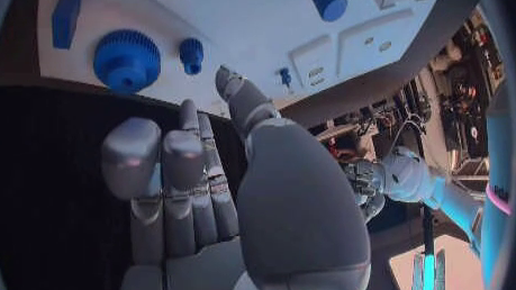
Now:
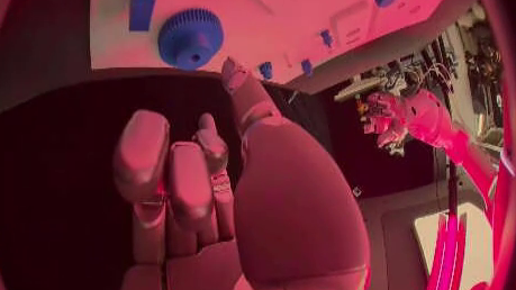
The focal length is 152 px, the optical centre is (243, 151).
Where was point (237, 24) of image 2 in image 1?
[177, 52]
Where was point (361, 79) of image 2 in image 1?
[334, 125]
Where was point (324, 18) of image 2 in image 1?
[279, 53]
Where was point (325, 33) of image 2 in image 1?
[284, 71]
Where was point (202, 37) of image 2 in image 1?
[136, 62]
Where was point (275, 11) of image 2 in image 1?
[217, 40]
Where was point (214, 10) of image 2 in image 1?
[149, 35]
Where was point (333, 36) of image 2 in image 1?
[293, 75]
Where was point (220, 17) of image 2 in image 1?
[157, 43]
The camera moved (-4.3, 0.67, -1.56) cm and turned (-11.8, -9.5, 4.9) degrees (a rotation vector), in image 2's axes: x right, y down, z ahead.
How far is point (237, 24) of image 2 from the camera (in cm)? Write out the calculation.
In image 1: (177, 52)
Lens distortion: too large to triangulate
Estimated depth: about 12.8 cm
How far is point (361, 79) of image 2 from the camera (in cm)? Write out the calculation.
In image 1: (334, 125)
Lens distortion: too large to triangulate
Estimated depth: about 116.5 cm
